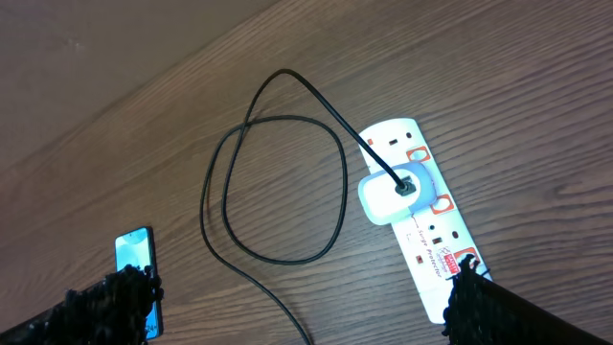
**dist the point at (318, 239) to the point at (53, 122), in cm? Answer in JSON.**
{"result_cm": 56.1}

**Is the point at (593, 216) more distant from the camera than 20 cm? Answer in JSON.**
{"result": true}

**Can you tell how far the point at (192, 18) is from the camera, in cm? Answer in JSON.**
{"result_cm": 45.6}

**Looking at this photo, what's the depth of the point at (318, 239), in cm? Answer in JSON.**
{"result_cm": 37.0}

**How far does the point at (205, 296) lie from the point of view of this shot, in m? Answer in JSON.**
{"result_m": 0.417}

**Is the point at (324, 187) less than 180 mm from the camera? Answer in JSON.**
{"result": false}

